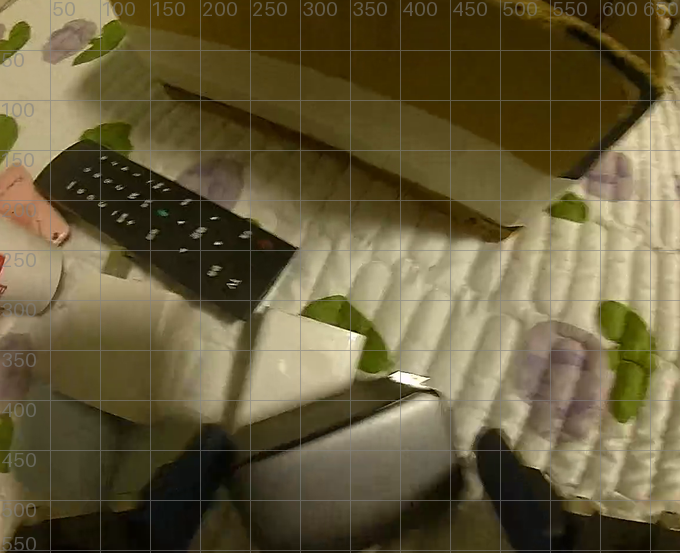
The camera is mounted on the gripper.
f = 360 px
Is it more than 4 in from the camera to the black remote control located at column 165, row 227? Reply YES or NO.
YES
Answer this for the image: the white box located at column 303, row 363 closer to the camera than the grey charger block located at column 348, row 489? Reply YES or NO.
NO
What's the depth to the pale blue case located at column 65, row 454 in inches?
Looks like 3.8 in.
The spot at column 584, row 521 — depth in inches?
2.1 in.
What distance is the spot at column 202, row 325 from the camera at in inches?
Roughly 5.5 in from the viewpoint.
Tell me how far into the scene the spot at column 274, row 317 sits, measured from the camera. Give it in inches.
Around 5.0 in.
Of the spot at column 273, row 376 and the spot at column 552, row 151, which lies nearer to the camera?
Closer: the spot at column 552, row 151
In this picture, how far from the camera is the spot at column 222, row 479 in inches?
3.3 in or so.
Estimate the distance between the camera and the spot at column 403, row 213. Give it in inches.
Roughly 6.4 in.
